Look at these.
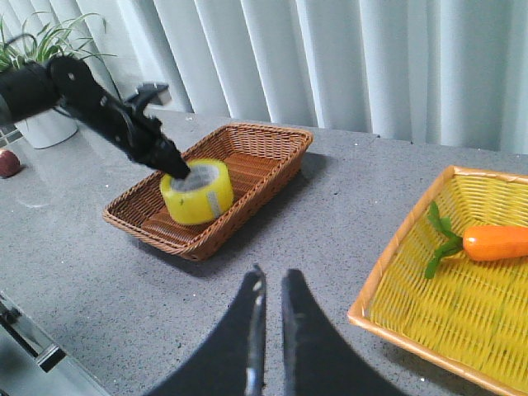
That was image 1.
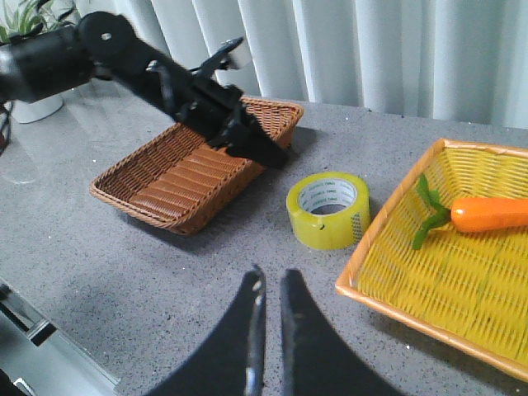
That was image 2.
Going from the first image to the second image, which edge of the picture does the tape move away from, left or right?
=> left
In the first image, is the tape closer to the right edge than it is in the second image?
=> no
